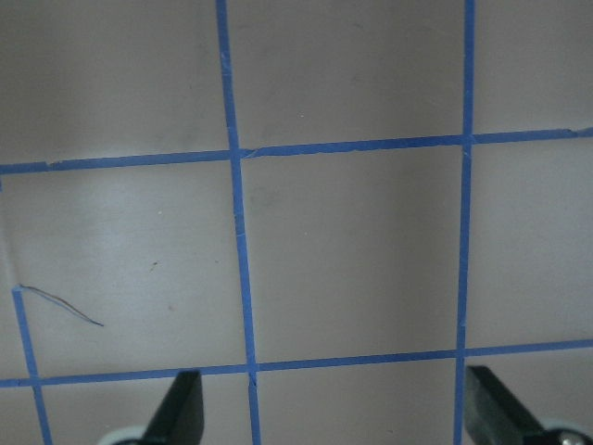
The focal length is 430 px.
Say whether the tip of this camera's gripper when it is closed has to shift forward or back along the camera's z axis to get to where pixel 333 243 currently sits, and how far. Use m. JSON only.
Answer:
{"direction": "forward", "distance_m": 0.302}

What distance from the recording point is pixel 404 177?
0.448 meters

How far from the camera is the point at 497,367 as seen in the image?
499 mm

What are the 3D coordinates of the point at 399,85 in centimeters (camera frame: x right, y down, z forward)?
(9.8, -13.4, 42.8)

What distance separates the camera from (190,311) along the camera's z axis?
47.3 cm

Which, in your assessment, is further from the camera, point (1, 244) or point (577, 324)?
point (577, 324)

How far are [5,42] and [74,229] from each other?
192mm

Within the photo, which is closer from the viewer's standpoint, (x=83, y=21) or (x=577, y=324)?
(x=83, y=21)

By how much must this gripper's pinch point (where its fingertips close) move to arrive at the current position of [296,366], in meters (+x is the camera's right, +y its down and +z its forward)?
(-0.018, 0.109, 0.331)

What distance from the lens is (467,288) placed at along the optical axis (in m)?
0.477

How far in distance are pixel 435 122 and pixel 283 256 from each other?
0.210 meters

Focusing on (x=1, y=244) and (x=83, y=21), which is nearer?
(x=83, y=21)

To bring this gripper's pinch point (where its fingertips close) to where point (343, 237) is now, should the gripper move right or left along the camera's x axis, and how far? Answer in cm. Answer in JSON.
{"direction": "right", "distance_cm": 3.4}

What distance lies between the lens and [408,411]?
0.508m

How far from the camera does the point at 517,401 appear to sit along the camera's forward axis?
0.119 metres

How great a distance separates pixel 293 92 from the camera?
1.401 ft

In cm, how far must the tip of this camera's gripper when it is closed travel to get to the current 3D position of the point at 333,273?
31.0

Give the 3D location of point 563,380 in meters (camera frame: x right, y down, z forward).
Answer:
(0.311, 0.191, 0.505)

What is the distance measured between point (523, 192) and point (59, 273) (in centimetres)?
50.3

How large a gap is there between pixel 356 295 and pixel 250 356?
5.47 inches

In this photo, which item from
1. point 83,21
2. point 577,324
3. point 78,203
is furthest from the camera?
point 577,324

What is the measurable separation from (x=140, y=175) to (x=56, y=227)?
0.106 m

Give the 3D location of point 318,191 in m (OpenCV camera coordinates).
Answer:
(0.017, -0.030, 0.449)

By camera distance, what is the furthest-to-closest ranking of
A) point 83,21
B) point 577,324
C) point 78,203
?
1. point 577,324
2. point 78,203
3. point 83,21

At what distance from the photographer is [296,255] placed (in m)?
0.463

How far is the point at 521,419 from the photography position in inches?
4.37

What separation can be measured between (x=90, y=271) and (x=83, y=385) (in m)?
0.139
